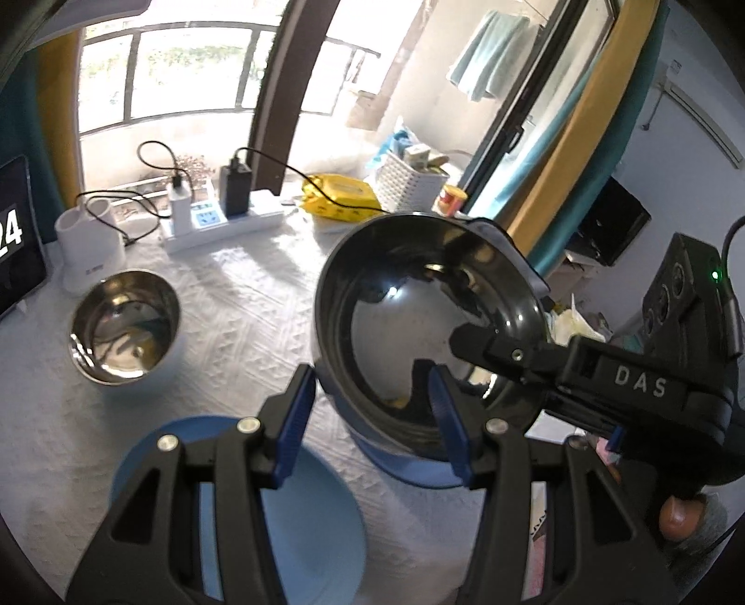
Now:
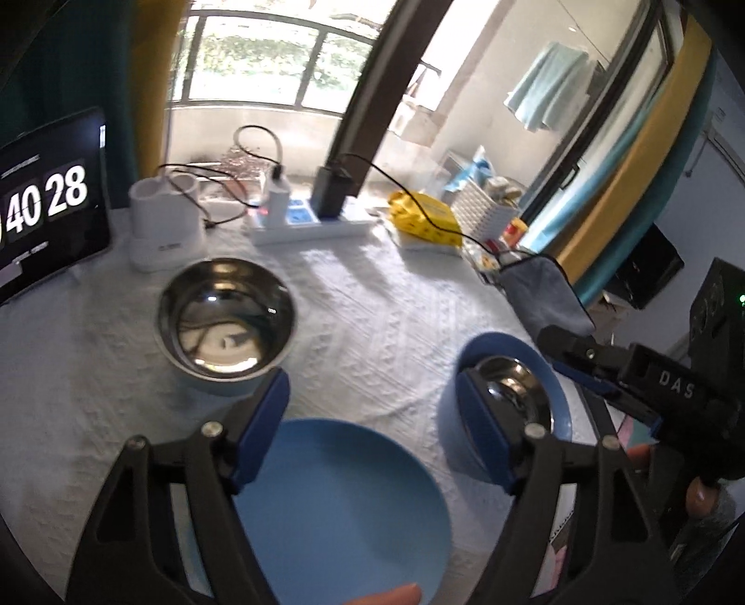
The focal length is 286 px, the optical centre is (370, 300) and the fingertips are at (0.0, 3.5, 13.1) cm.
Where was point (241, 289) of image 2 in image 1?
[136, 298]
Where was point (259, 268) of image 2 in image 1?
[152, 275]
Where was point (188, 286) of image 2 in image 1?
[96, 304]
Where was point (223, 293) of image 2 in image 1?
[124, 306]
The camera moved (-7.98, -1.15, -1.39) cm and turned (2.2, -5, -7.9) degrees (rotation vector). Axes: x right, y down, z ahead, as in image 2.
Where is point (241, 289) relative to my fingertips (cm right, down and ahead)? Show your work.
Match in image 1: (136, 298)
Lens distortion: too large to triangulate
Depth: about 23.3 cm
Right of the camera: about -11.3 cm
Down from the camera: about -1.0 cm
Offset = (right, down, depth) - fingertips = (-11.3, -1.0, 23.3) - (0.0, 3.5, 13.1) = (-11.3, -4.5, 10.2) cm
Between the fingers? no
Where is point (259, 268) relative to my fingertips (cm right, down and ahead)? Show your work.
Match in image 1: (152, 275)
Lens distortion: too large to triangulate
Depth: about 23.9 cm
Right of the camera: about -9.9 cm
Down from the camera: about -2.8 cm
Offset = (right, down, depth) - fingertips = (-9.9, -2.8, 23.9) - (0.0, 3.5, 13.1) = (-9.9, -6.3, 10.8) cm
Between the fingers? no
